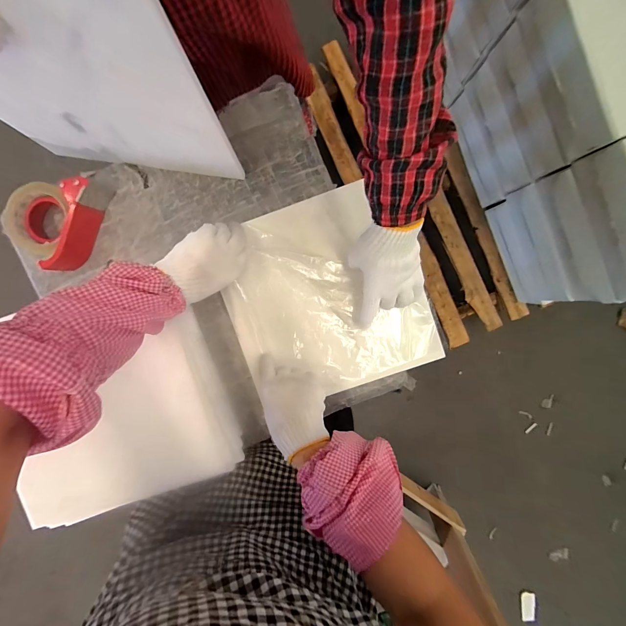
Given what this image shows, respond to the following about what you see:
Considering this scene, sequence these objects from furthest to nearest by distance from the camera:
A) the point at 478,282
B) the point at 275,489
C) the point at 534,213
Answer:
1. the point at 478,282
2. the point at 534,213
3. the point at 275,489

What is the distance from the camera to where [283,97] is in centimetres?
47.3

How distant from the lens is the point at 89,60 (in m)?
0.28

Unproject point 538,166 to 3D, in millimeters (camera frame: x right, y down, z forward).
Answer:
(554, -361, 746)

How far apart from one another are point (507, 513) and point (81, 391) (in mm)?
1656

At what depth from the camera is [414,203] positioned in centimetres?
32.1

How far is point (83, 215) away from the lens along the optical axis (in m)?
0.45

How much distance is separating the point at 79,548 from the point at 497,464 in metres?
1.84

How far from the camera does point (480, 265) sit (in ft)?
3.39

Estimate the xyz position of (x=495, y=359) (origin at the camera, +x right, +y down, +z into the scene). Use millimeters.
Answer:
(698, 179, 1162)

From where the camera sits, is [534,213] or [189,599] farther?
[534,213]

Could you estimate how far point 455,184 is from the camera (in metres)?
1.00

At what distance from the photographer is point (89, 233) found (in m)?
0.47

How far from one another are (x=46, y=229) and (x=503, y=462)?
1.60 m

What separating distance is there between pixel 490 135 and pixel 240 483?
1.05 m

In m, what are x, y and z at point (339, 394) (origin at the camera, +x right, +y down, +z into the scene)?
(0.044, 0.134, 0.498)

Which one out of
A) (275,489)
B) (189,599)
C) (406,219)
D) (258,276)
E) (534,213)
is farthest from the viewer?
(534,213)

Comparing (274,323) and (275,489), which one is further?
(275,489)

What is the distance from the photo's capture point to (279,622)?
0.20 meters

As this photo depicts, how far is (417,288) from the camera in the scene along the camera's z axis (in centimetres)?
42.8

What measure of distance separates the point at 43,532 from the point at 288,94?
1829 millimetres

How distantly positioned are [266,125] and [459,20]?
0.67 metres

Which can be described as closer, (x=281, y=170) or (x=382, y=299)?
(x=382, y=299)
